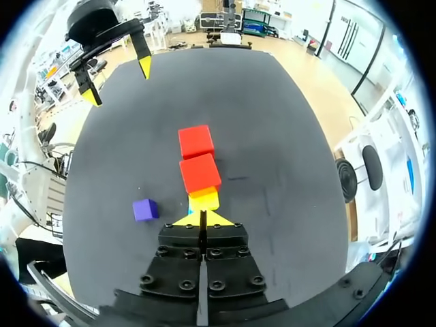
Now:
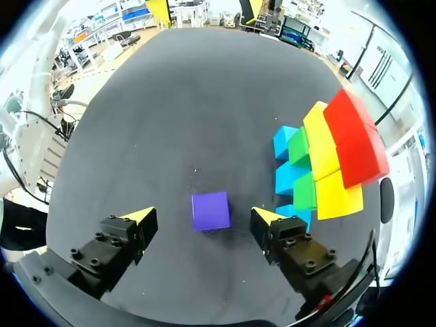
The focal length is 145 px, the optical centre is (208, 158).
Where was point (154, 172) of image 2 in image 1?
[119, 193]
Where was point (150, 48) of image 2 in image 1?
[107, 93]
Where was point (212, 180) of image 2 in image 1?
[149, 192]
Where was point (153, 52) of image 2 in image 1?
[109, 97]
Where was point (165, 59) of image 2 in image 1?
[118, 104]
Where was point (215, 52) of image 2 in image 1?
[153, 87]
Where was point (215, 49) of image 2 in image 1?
[154, 83]
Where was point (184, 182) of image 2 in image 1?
[134, 196]
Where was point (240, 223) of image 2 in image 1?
[167, 216]
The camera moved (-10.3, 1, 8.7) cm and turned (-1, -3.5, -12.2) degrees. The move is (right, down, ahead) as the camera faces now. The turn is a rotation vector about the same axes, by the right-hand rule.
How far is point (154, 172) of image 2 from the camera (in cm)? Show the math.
Same point in image 1: (119, 193)
Lens distortion: too large to triangulate
Depth by eye ≈ 15.2 cm
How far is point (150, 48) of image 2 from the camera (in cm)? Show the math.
Same point in image 1: (107, 93)
Lens distortion: too large to triangulate
Depth by eye ≈ 28.6 cm
